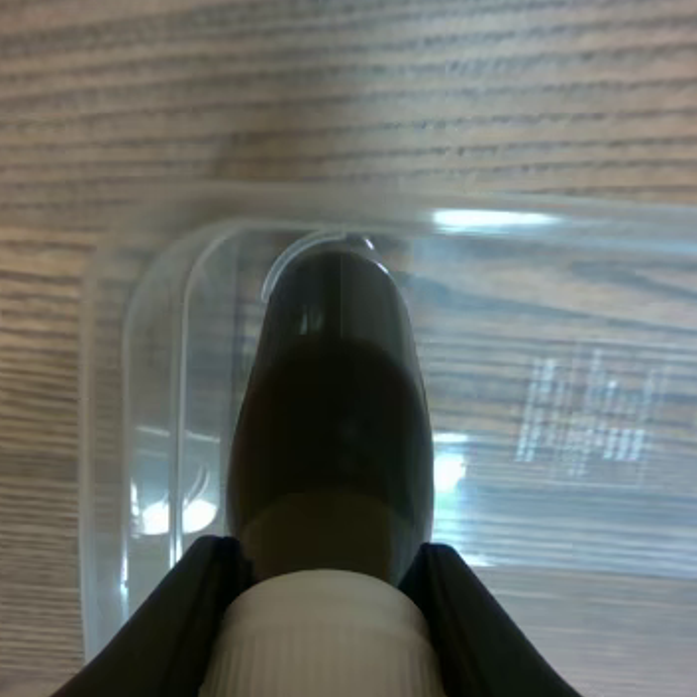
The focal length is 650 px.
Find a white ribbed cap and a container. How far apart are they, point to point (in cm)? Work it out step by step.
White ribbed cap: pixel (325, 632), depth ≈ 6.7 cm
Container: pixel (686, 359), depth ≈ 19.6 cm
Gap across the image ≈ 11.4 cm
Depth gap = 19.6 − 6.7 = 12.9 cm
Distance = √(gap across the image² + depth gap²) = √(11.4² + 12.9²) = 17.2 cm
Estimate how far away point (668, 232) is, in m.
0.185
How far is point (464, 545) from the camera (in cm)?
21.4
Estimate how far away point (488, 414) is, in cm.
20.1
